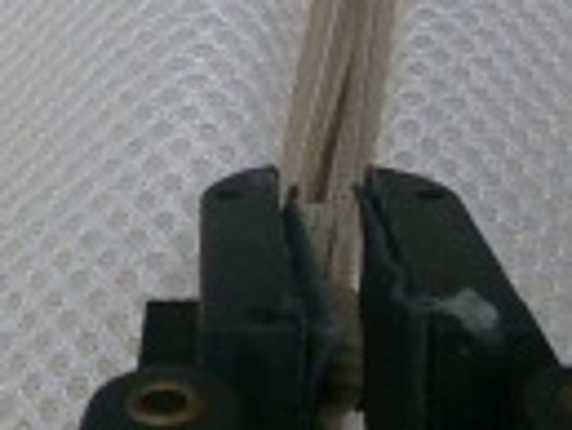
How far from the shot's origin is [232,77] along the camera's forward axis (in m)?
0.151

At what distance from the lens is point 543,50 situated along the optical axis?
157 mm

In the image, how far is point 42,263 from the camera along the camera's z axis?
14.1 cm

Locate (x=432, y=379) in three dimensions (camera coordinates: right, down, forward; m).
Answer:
(0.011, 0.013, 0.075)

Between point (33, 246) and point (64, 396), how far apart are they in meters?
0.033

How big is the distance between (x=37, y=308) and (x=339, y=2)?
0.070m

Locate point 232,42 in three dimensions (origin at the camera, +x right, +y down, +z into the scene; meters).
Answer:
(-0.009, -0.028, 0.156)

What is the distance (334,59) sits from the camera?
152mm

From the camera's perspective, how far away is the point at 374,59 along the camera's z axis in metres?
0.152

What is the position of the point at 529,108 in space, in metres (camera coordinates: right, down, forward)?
(0.038, -0.017, 0.152)

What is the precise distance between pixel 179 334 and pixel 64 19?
0.091 m

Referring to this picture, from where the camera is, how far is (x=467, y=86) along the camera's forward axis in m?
0.151

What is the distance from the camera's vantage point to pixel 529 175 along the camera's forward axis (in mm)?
148

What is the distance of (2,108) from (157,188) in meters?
0.032

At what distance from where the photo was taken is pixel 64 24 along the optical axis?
0.527ft

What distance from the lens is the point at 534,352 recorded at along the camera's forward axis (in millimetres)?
75
